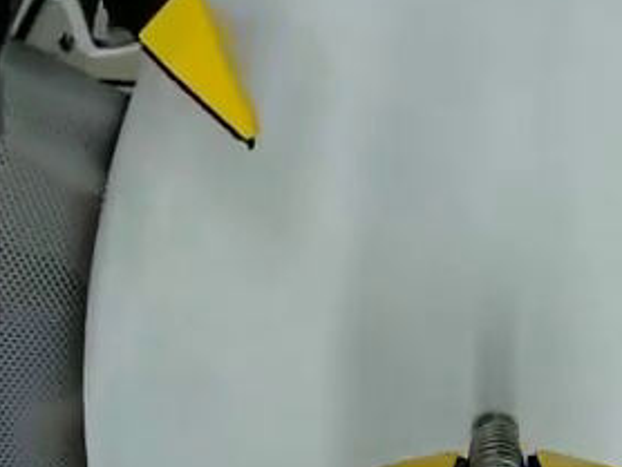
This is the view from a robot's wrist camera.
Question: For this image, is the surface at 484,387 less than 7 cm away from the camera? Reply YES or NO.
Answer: NO.

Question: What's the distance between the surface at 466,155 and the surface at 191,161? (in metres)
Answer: 0.126 m.

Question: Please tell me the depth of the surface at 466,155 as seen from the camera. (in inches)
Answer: 7.0 in.

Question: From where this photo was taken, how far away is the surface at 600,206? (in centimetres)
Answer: 15.5 cm.

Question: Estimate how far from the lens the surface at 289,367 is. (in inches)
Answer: 7.1 in.

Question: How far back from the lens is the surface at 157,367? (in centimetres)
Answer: 20.2 cm.

